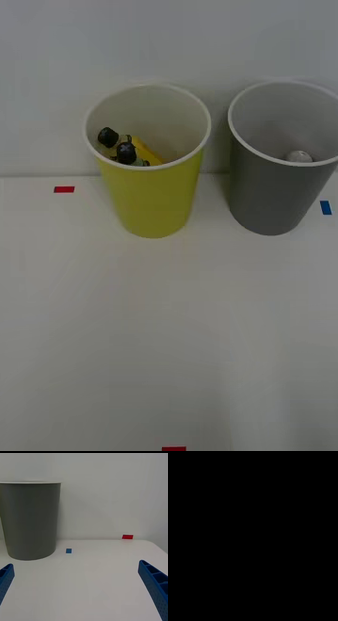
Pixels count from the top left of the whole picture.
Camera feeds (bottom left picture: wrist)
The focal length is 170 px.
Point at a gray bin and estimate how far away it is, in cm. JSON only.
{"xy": [27, 520], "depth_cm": 46.7}
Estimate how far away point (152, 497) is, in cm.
65.9
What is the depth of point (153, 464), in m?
0.624
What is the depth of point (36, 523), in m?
0.477
